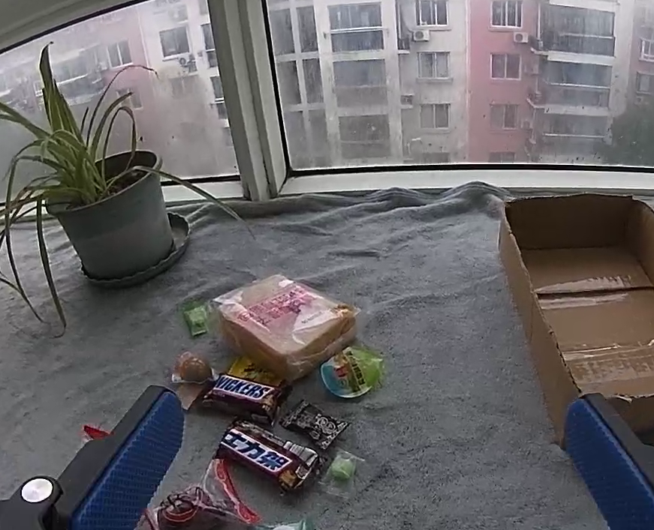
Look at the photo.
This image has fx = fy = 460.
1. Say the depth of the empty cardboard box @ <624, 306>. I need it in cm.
36.9 cm or so.
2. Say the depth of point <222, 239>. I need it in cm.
55.7 cm or so.
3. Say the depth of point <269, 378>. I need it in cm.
36.3 cm or so.
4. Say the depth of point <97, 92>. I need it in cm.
58.8 cm or so.
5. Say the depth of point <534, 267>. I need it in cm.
43.1 cm or so.
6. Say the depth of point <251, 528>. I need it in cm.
26.5 cm or so.
